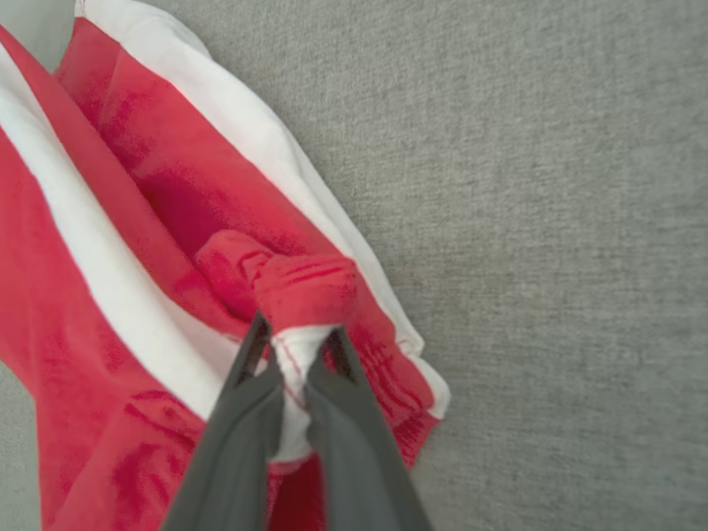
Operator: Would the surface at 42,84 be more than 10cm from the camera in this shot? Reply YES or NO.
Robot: YES
